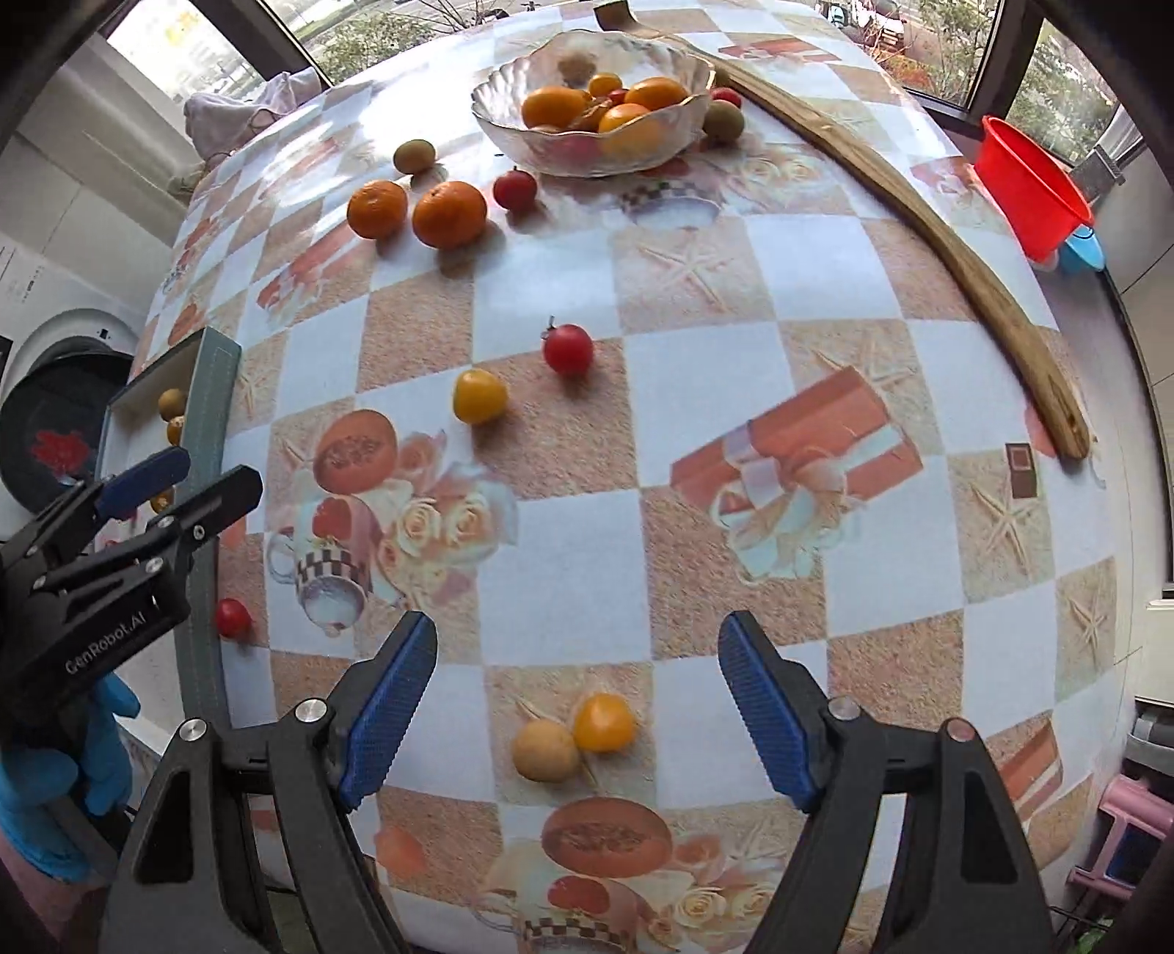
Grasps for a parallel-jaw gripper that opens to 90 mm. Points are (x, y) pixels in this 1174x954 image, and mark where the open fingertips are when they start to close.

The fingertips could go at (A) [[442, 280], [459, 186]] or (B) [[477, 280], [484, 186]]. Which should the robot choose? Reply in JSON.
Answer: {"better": "A", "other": "blocked"}

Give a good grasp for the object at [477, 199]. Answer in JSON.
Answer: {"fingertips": [[404, 239], [519, 215]]}

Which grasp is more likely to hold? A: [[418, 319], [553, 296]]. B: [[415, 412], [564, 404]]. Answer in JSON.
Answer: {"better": "B", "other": "misses"}

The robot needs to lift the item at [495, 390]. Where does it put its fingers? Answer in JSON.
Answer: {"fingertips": [[450, 445], [522, 365]]}

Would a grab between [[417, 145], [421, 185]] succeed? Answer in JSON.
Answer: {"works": true}

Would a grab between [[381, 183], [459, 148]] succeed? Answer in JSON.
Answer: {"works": true}

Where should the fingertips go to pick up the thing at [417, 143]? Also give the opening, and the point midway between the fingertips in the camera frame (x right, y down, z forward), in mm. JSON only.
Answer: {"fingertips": [[390, 173], [448, 155]], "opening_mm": 45, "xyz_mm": [-102, -220, 220]}

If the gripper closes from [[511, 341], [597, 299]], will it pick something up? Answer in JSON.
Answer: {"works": false, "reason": "slips"}

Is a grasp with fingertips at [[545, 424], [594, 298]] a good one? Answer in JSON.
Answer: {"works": true}

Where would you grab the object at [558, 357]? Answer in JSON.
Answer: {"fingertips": [[527, 379], [618, 337]]}

